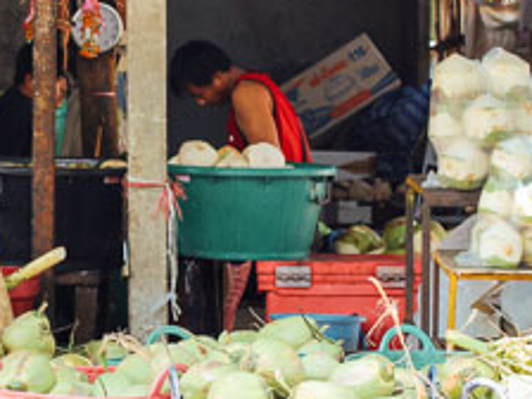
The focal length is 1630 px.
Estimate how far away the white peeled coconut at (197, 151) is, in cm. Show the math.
Opposite edges: (173, 156), (218, 158)
Physical size ~ 20.7 cm
Size in pixels = sqrt((218 - 173)**2 + (158 - 156)**2) = 45 px
Distance = focal length * physical size / size in pixels = 1630 * 20.7 / 45 = 749.8 cm
